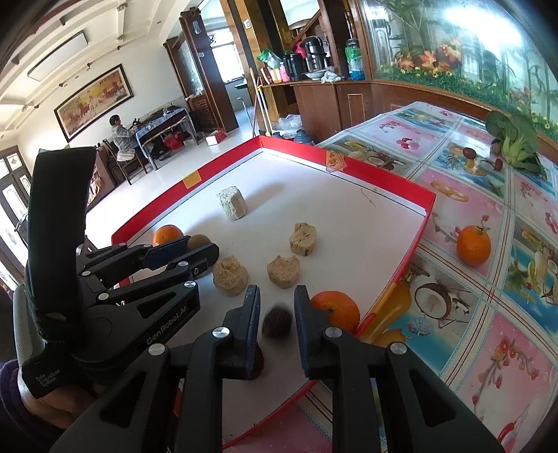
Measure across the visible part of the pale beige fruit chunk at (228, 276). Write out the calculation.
True size ≈ 2.5 cm
Endpoints: (217, 287), (242, 265)
Size in pixels = √((242 − 217)² + (287 − 265)²) = 33 px
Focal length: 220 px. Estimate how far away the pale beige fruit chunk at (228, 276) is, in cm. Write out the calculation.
Depth = focal length × true size ÷ size in pixels = 220 × 2.5 ÷ 33 = 16.7 cm
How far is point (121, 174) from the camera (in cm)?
305.7
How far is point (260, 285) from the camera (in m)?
0.160
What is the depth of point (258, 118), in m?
2.020
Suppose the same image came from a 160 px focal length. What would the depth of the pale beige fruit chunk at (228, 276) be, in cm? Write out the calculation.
Depth = focal length × true size ÷ size in pixels = 160 × 2.5 ÷ 33 = 12.1 cm
